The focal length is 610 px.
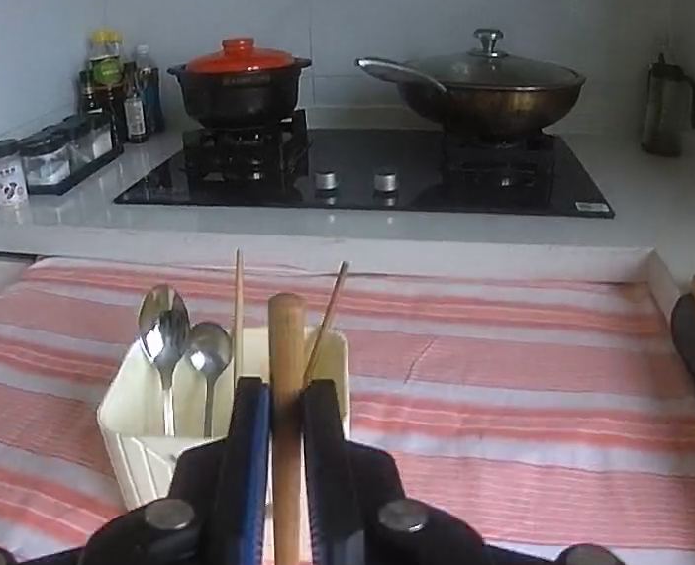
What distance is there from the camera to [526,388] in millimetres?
576

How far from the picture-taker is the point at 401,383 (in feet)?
1.946

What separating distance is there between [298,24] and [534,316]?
840mm

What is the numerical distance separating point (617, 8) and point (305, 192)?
2.556 ft

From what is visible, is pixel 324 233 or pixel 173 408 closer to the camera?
pixel 173 408

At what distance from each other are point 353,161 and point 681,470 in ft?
2.435

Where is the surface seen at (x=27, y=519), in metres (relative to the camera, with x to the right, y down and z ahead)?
(-0.255, 0.201, 0.421)

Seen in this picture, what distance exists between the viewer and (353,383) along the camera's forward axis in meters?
0.597

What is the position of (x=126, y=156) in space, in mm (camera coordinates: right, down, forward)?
(-440, -249, 1140)

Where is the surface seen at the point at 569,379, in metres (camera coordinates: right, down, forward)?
(0.226, 0.100, 0.585)

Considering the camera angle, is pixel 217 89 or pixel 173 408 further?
pixel 217 89

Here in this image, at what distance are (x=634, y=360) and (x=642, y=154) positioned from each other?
2.041ft

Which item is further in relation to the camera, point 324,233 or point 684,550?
point 324,233

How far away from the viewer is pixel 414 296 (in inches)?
29.29

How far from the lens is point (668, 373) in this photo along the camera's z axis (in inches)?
22.76

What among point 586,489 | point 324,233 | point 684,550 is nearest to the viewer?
point 684,550

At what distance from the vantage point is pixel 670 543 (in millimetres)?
393

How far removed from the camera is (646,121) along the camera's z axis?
3.573ft

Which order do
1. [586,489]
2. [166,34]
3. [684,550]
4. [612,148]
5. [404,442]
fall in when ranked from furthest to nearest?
[166,34], [612,148], [404,442], [586,489], [684,550]

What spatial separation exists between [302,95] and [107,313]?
29.36 inches

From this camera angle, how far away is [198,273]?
0.801m

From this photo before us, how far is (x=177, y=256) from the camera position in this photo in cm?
81.2

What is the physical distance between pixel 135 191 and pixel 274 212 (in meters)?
0.265
